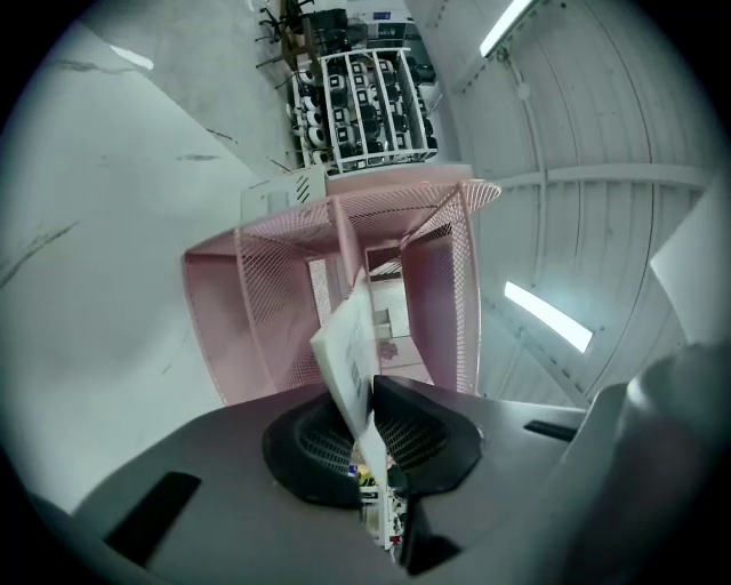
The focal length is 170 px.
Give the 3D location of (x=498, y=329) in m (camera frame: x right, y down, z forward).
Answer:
(2.282, 0.659, 2.510)

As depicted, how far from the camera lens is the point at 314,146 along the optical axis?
1.99 m

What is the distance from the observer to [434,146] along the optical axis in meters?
2.01

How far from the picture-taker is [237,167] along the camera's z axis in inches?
7.02

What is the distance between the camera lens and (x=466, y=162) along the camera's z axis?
2.35m

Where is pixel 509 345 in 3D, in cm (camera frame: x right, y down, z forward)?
(230.2, 86.9, 222.3)

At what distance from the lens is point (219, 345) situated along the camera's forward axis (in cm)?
14.6

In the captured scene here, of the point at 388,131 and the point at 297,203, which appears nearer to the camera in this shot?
the point at 297,203

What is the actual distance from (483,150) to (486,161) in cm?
20.2

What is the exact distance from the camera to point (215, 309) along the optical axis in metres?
0.15

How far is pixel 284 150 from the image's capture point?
5.385ft

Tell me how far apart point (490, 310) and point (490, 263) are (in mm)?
831

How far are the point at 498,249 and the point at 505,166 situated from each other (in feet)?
4.21

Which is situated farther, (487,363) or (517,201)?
(487,363)

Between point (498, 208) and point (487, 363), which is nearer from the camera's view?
point (498, 208)

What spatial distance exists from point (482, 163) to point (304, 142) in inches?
110.03

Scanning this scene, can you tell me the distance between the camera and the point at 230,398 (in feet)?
0.46
